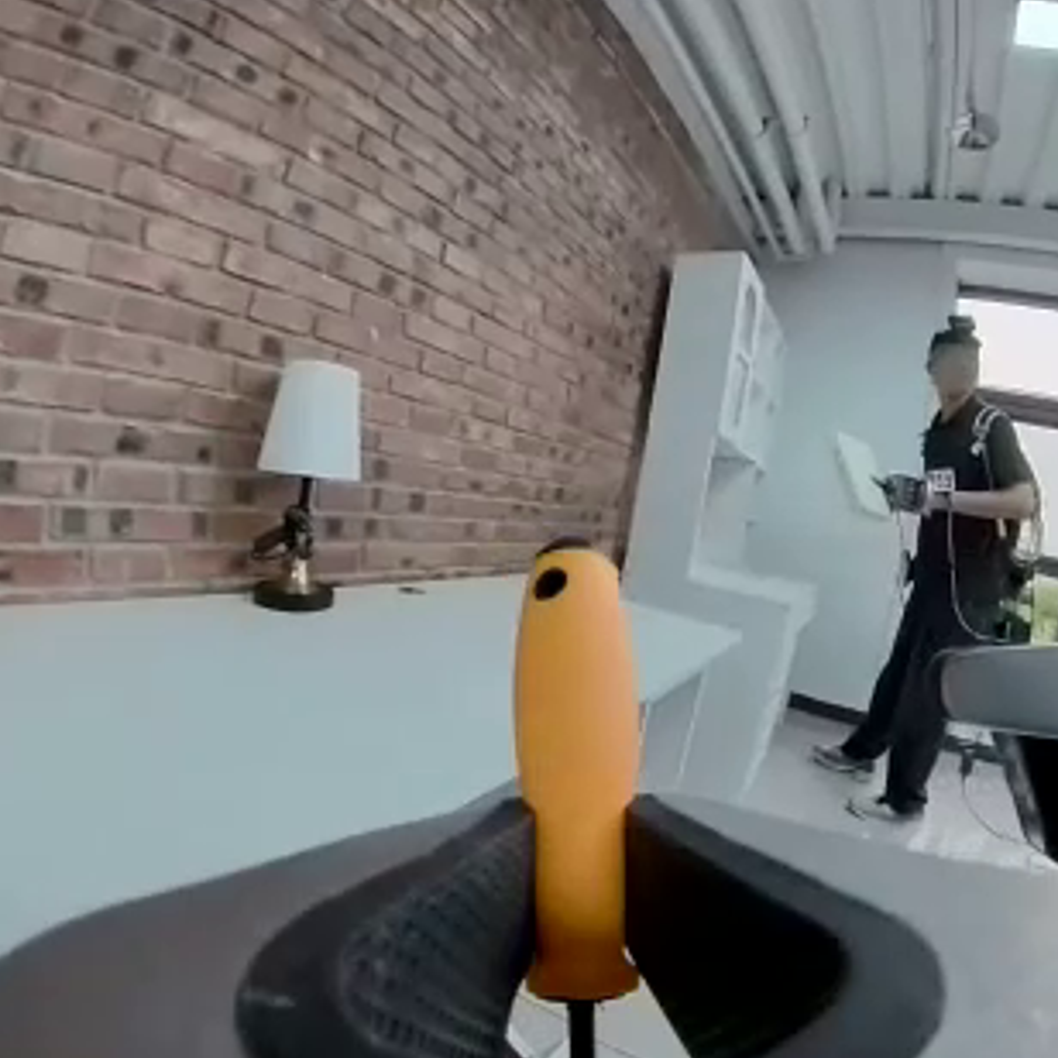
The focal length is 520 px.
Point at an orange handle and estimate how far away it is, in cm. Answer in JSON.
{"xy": [571, 764], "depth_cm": 9.9}
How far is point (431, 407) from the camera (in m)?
1.085
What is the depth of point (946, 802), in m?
1.833
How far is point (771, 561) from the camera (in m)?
2.824
